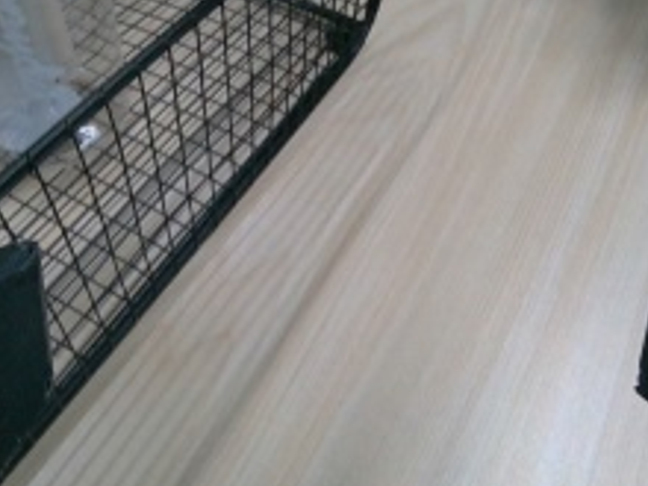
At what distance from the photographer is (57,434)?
0.680ft

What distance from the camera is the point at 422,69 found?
1.081ft

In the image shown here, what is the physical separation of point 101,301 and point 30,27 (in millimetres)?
99

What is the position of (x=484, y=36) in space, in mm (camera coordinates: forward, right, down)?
(349, 87, -112)

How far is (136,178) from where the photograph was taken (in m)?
0.270

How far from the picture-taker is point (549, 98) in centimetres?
32.4

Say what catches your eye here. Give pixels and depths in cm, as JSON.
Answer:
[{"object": "bottle", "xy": [1, 4], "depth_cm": 19.1}, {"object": "basket wall", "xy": [254, 60], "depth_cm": 32.0}]

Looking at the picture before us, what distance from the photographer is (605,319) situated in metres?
0.253

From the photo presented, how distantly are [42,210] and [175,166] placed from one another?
58 millimetres

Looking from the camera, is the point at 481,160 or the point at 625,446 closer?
the point at 625,446

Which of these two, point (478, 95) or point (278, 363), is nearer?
point (278, 363)

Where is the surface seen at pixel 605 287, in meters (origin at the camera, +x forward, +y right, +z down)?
(0.262, 0.112, 0.017)

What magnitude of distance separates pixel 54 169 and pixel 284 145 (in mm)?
101

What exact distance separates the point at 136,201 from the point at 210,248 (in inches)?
1.53

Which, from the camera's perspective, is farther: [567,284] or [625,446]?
[567,284]

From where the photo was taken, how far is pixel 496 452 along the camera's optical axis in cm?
21.9

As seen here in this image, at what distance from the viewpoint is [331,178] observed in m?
0.281

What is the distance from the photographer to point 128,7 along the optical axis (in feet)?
1.096
